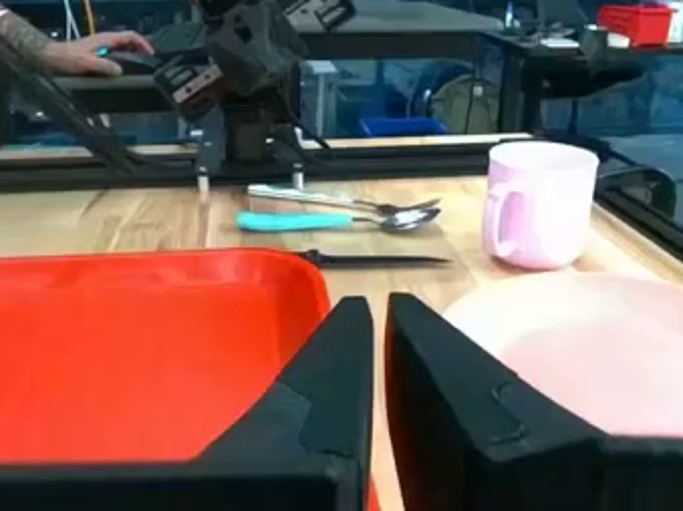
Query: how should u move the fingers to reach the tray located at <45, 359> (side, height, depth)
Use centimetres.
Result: left by 18.1 / down by 18.2 / forward by 25.9
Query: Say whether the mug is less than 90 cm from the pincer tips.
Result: yes
